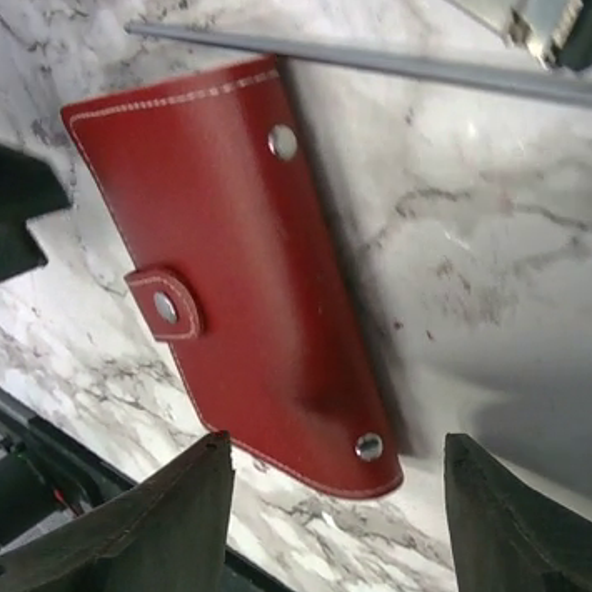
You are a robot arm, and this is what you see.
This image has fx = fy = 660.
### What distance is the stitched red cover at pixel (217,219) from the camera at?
The depth is 0.142 metres.

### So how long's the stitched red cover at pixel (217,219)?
My estimate is 0.101 metres.

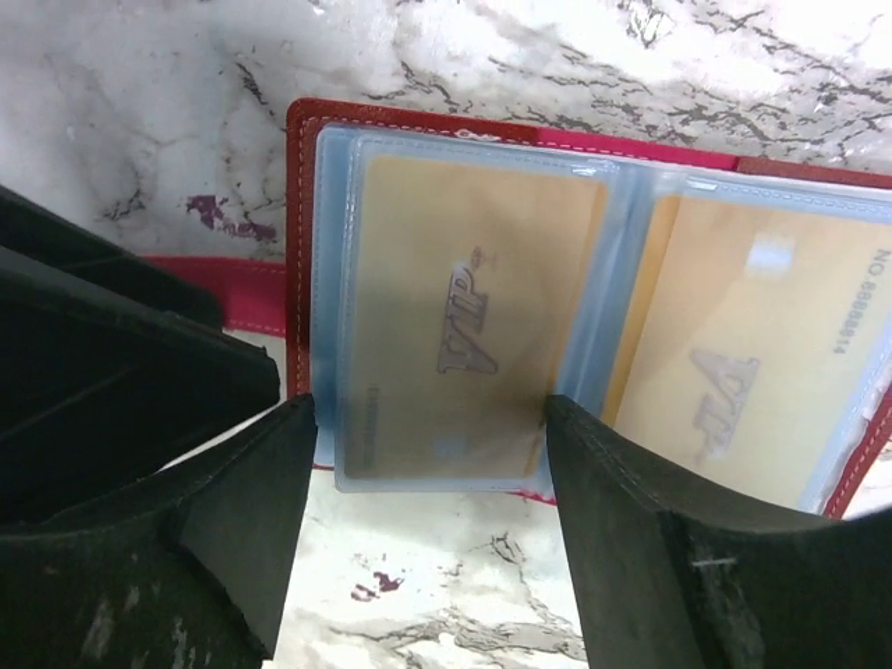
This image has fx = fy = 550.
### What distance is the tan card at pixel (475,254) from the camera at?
The depth is 0.126 metres.

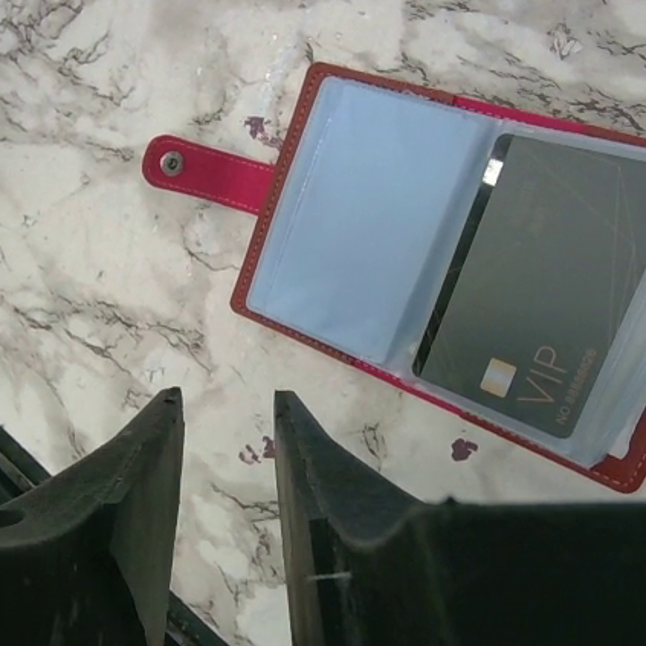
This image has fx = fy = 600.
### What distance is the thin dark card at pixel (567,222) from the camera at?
The depth is 0.187 metres.

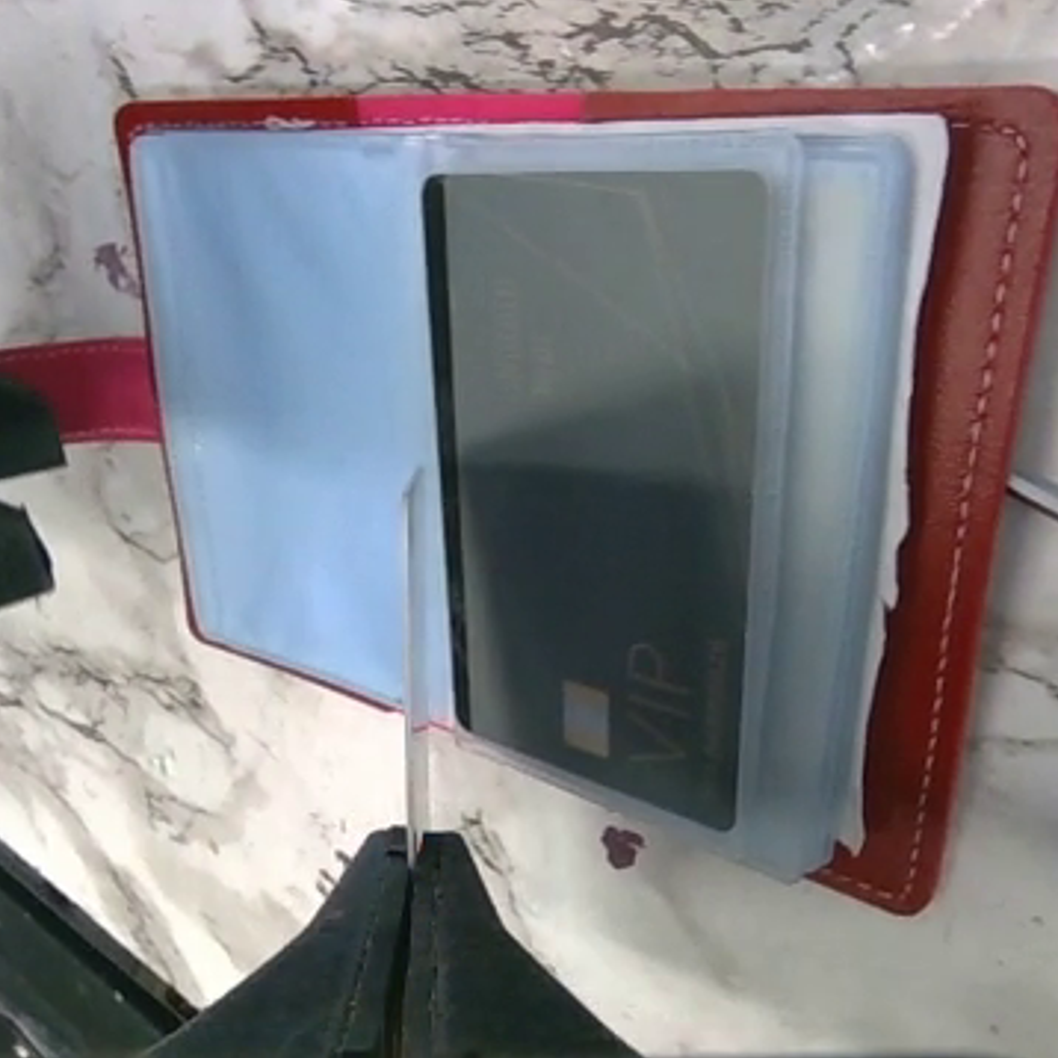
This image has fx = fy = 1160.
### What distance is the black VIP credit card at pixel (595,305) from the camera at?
The depth is 0.145 metres.

